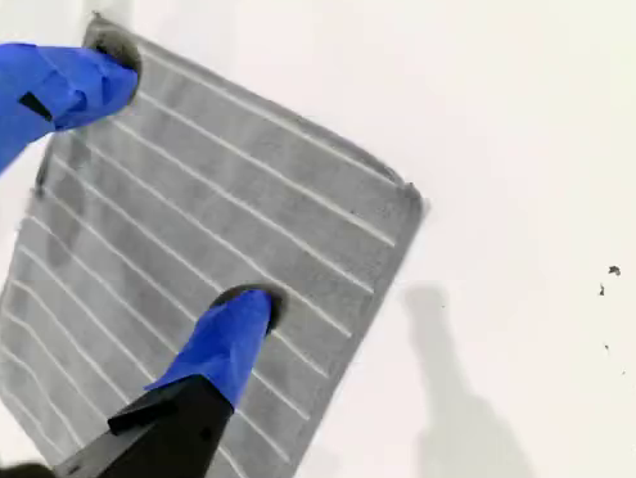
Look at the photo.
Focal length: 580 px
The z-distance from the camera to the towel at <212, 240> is 33.5 centimeters.
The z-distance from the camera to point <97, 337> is 39.1 centimeters.
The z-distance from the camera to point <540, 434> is 22.4 centimeters.
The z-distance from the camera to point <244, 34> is 33.8 centimeters.
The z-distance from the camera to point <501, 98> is 24.4 centimeters.
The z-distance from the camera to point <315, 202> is 29.5 centimeters.
